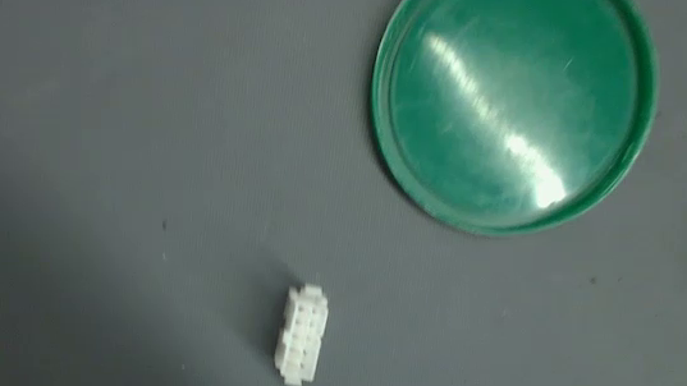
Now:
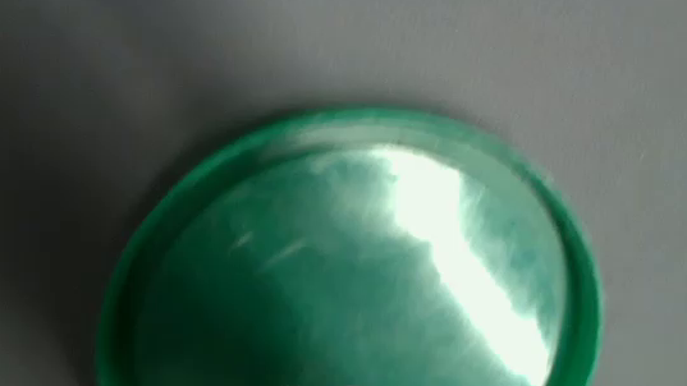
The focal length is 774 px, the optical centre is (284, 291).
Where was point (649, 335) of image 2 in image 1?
out of view
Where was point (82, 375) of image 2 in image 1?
[364, 119]
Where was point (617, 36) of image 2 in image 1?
out of view
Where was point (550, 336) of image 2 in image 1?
[632, 69]
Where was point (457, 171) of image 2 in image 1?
out of view
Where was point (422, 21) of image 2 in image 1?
out of view
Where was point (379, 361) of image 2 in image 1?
[535, 93]
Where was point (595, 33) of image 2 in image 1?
out of view
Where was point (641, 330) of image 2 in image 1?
[684, 68]
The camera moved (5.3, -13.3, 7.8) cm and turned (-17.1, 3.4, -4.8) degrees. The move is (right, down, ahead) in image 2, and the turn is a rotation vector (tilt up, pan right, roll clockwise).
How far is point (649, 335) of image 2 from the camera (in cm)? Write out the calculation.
Match in image 1: out of view, so can't triangulate
Estimated depth ≈ 13.9 cm
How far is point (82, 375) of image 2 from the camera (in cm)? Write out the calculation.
Match in image 1: (364, 119)
Lens distortion: small
Without the rotation = (364, 119) rotated by (17.1, -3.4, 4.8) degrees = (351, -141)
Parallax in y = -141 - 375 = -516 px
Pixels from centre = -141 - 291 = -432 px
Depth = (focal length · move down - pixels from centre · move ahead) / parallax = (774 · (-13.3) - (-432) · 7.8) / (-516) = (-10294.2 - (-3369.6)) / (-516) = -6924.6 / (-516) = 13.4 cm
